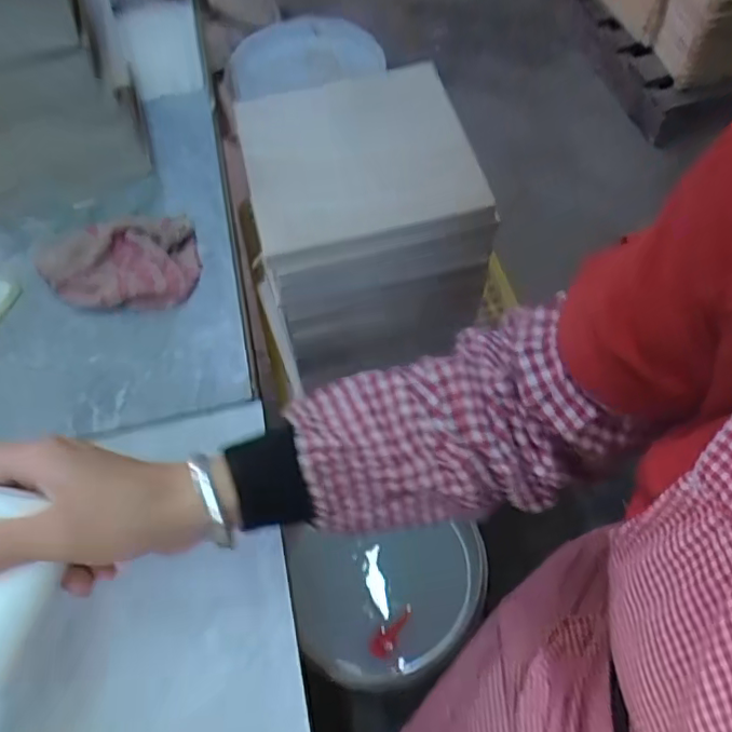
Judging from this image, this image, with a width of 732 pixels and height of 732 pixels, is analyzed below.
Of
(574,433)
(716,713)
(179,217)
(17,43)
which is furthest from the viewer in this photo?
(179,217)

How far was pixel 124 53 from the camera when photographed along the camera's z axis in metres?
0.769

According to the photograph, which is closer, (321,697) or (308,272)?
(308,272)

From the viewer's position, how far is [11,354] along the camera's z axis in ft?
1.768

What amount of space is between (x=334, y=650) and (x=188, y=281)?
485 millimetres

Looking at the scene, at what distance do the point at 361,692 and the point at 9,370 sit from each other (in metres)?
0.499

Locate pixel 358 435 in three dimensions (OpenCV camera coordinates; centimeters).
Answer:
(-0.4, 3.9, 35.2)

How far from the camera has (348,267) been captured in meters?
0.517

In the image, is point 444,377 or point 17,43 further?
point 17,43

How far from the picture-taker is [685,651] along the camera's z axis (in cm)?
22.5

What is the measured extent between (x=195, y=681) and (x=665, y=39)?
1.711m

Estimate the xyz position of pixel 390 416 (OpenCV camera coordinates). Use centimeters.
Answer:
(1.4, 2.9, 36.4)

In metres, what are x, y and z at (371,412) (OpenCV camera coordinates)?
(0.004, 0.027, 0.358)

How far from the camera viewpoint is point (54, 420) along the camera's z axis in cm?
50.8

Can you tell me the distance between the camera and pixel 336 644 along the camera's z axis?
762 millimetres

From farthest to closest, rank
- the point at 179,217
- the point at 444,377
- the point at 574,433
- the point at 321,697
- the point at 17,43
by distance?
the point at 321,697 → the point at 179,217 → the point at 17,43 → the point at 444,377 → the point at 574,433

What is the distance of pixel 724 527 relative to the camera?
0.687ft

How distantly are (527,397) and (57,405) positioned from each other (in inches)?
14.99

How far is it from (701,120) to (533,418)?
1.552m

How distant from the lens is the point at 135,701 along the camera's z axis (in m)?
0.398

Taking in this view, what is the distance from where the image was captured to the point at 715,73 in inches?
58.40

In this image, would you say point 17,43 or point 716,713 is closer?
point 716,713

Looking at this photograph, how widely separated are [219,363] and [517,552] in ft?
1.576
